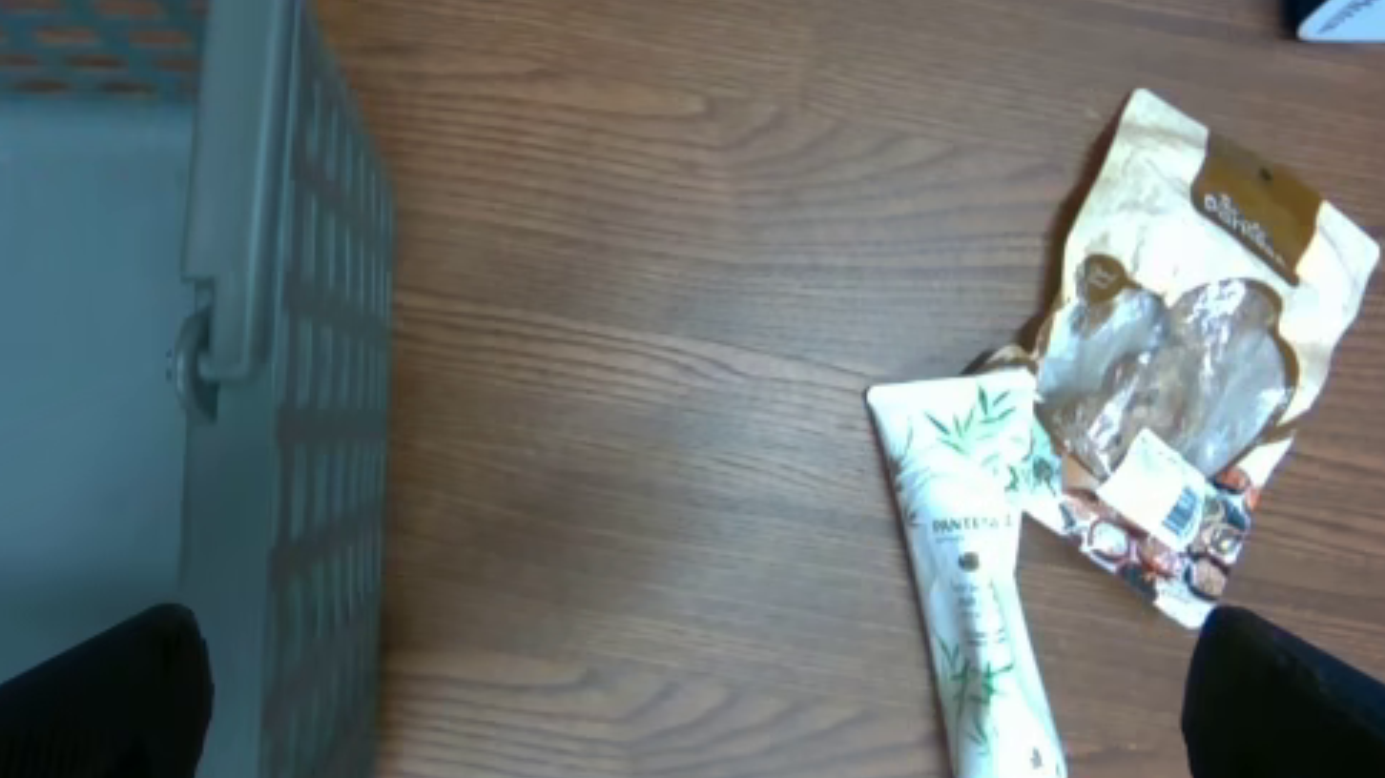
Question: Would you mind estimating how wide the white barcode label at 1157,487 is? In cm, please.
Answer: ~4.6cm

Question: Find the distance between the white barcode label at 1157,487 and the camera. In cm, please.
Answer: ~43.3cm

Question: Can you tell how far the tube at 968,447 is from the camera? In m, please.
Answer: ~0.430m

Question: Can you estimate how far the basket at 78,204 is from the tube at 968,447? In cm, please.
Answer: ~43.6cm

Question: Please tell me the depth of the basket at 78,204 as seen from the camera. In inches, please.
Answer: ~17.3in

